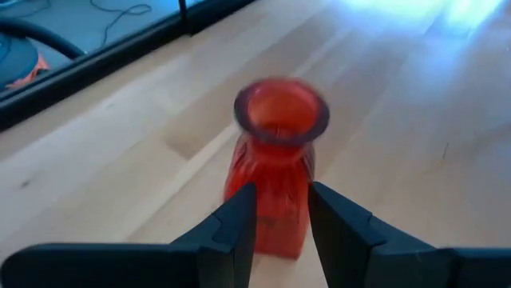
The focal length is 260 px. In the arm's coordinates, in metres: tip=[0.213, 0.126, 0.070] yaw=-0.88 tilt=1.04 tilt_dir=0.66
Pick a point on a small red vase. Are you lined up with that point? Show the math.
Small red vase: pixel (279, 120)
Going straight down, the gripper lands at: (277, 211)
Gap right in the image ≈ -0.001 m
Gap up in the image ≈ 0.028 m
Image right, in the arm's axes = (cos(yaw), sin(yaw)) = (cos(-0.88), sin(-0.88)) = (0.637, -0.771)
Image up, in the arm's axes = (-sin(yaw), cos(yaw)) = (0.771, 0.637)
Move = gap right × image right + gap up × image up = -0.001 × (0.637, -0.771) + 0.028 × (0.771, 0.637) = (0.021, 0.019) m
New position = tip + move = (0.213, 0.126) + (0.021, 0.019) = (0.234, 0.145) m
Length of the move = √(0.021² + 0.019²) = 0.028 m
Lined up (within 0.02 m)? 0.028 ≥ 0.02, so no
